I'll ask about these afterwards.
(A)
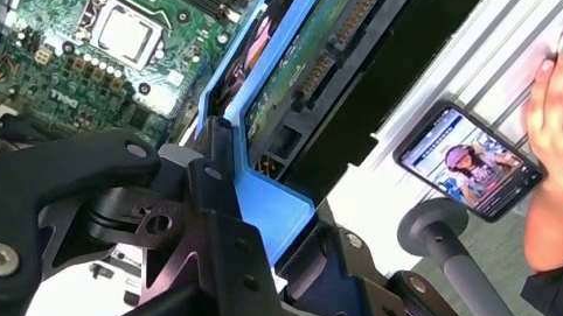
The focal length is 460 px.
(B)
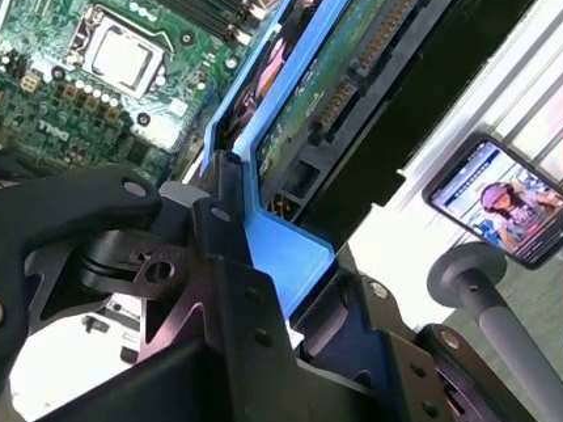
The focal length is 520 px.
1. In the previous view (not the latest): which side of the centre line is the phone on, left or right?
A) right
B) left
A
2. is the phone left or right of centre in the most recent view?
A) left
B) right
B
